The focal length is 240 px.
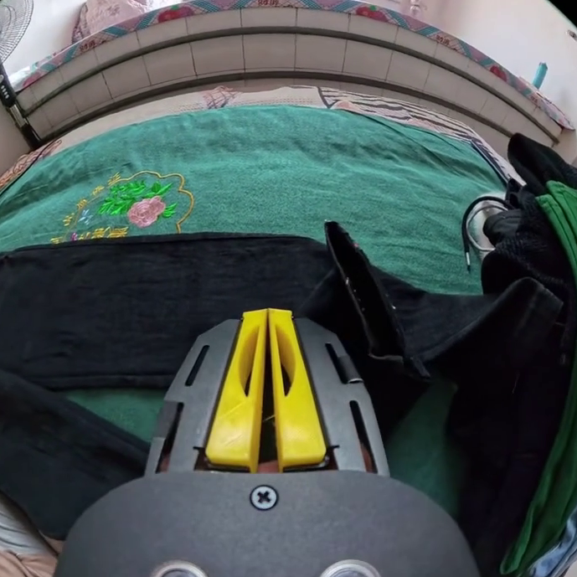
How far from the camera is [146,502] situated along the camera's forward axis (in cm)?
3.3

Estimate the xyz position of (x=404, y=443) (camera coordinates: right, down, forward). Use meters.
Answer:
(0.115, 0.143, 0.179)

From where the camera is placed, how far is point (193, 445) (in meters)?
0.054

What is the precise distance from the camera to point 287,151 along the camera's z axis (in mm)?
359

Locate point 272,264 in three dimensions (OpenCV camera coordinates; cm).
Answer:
(-1.6, -2.5, 24.4)

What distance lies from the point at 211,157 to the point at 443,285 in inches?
15.34

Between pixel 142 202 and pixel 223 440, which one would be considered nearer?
pixel 223 440

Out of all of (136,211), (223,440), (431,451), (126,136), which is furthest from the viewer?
(126,136)

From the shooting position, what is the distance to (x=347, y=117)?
0.409 m

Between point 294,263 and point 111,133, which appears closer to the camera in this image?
point 294,263

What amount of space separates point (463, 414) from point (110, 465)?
1.130 feet

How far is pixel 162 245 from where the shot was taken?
25.7cm

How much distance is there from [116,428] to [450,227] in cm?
49.2

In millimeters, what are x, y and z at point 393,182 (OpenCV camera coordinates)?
(165, -170, 339)

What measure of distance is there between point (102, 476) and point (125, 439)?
52 mm

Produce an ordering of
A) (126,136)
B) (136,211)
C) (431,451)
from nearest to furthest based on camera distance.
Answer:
1. (431,451)
2. (136,211)
3. (126,136)

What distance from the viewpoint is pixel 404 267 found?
0.868ft

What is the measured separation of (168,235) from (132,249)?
52mm

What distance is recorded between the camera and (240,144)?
1.185 ft

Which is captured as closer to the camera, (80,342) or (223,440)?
(223,440)

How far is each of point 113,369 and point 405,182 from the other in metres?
0.476

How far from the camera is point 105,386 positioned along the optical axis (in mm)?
188

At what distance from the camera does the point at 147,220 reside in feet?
0.928
